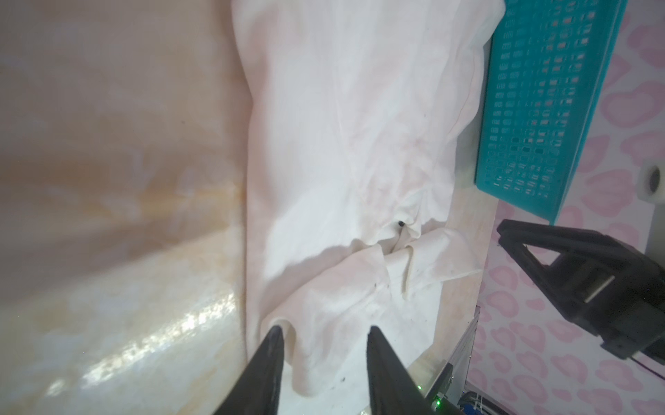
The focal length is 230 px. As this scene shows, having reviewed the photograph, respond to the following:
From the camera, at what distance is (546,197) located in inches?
11.75

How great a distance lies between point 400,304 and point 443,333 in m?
0.303

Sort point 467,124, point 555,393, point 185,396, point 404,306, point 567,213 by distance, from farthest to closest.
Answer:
point 555,393
point 567,213
point 467,124
point 404,306
point 185,396

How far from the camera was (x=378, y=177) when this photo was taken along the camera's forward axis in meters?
0.180

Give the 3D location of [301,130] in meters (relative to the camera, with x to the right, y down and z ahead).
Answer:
(-0.012, -0.035, 0.114)

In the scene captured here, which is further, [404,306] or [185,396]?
[404,306]

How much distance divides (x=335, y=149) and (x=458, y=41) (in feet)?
0.680

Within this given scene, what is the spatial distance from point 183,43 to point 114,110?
0.034 m

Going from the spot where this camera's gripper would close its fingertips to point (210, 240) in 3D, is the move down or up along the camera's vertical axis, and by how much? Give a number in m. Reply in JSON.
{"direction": "up", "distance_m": 0.035}

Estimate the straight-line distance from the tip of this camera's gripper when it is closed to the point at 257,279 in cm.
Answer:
5.3

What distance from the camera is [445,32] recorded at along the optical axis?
208 mm

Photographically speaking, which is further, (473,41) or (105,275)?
(473,41)

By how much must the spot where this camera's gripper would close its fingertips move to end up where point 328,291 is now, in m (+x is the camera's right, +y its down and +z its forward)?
(0.002, -0.002, 0.049)

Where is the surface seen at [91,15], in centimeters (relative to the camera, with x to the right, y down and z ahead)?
(-7.3, -5.6, 7.3)

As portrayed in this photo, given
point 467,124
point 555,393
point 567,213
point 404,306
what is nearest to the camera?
point 404,306

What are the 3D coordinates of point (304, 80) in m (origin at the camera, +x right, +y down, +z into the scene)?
(-0.010, -0.056, 0.110)

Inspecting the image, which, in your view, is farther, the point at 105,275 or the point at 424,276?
the point at 424,276

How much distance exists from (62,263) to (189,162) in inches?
2.08

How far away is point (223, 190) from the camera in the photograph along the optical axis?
0.111m

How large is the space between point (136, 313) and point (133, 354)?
0.019 meters

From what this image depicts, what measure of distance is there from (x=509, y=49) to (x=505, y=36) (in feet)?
0.050

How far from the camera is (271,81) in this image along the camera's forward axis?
102mm

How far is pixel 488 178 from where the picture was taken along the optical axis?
356 mm

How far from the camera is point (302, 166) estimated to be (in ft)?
0.389

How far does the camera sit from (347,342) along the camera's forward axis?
153mm

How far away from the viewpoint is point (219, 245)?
0.116m

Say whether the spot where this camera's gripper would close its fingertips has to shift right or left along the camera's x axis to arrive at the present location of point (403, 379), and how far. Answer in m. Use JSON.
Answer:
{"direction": "right", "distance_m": 0.023}
